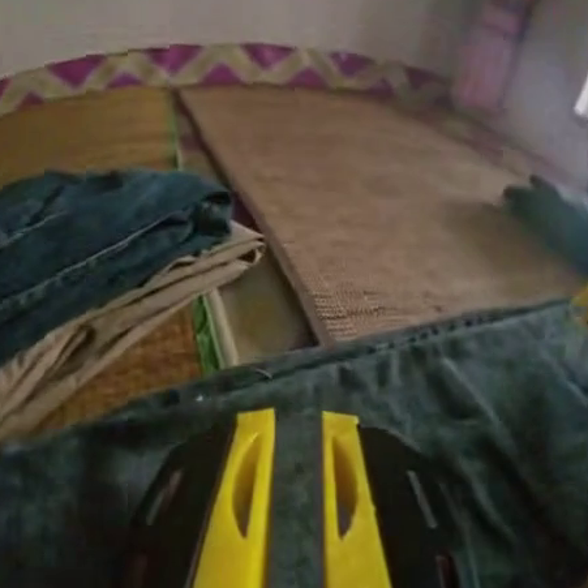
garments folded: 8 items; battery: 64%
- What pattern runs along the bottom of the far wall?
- It has a zigzag pattern in purple and tan.
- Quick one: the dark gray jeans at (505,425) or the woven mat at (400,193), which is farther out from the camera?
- The woven mat
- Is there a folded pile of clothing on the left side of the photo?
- Yes, there is.
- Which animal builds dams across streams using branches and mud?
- The beaver
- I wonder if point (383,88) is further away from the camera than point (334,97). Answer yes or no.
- Yes
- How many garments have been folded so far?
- So far, 8 items have been folded.
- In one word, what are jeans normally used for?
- Wearing
